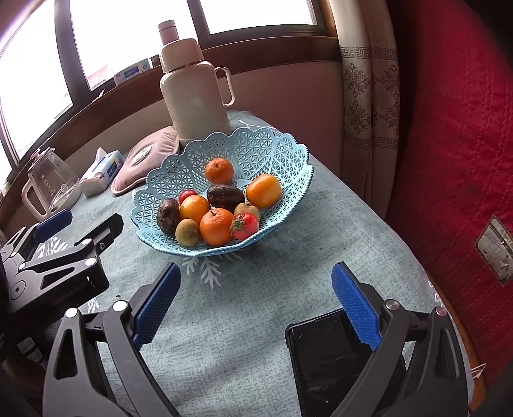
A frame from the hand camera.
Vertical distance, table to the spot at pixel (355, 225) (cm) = 0.0
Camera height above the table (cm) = 15.9
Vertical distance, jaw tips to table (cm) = 4.6
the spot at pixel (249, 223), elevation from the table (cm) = 3.4
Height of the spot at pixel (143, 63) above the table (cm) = 28.7
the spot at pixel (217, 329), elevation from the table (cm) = 0.0
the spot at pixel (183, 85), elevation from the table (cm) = 15.6
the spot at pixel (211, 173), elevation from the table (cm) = 3.4
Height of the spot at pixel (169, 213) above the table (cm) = 5.2
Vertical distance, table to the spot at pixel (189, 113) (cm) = 9.6
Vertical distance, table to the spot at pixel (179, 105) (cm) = 12.0
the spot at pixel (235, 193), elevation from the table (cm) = 3.4
